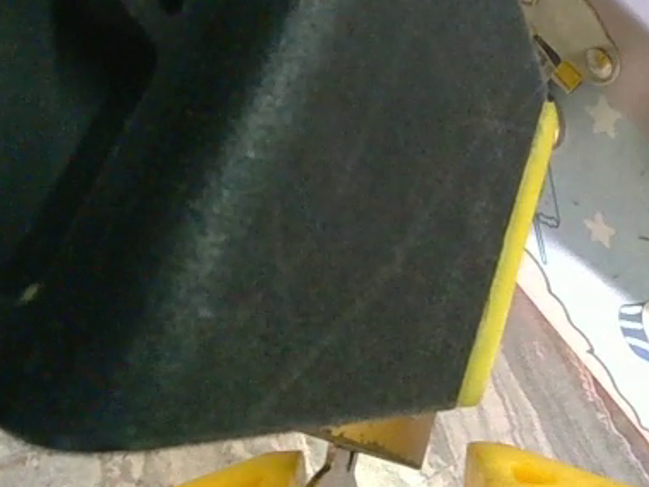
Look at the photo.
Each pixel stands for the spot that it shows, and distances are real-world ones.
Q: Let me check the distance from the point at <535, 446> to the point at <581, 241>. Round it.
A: 2 inches
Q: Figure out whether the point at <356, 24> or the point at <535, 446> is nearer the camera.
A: The point at <356, 24>
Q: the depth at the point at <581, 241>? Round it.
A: 5 inches
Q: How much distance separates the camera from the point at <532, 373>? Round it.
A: 6 inches
